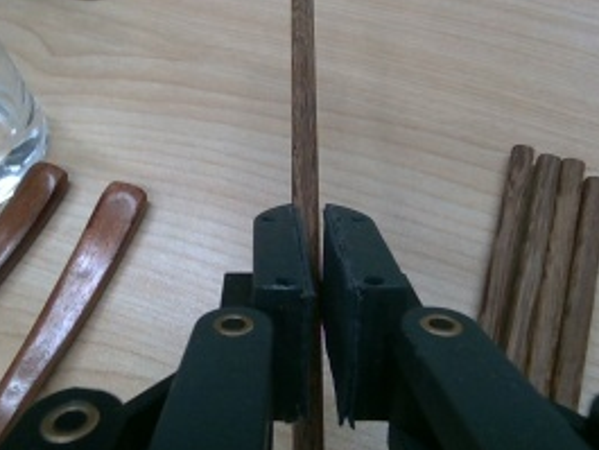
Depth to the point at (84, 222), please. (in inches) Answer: 6.6
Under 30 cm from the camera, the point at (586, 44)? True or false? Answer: True
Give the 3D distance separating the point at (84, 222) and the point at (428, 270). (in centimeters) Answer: 11.7
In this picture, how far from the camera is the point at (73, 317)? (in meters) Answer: 0.147
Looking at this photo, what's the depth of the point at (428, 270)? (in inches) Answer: 6.1
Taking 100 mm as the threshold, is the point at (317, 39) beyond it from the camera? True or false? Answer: True
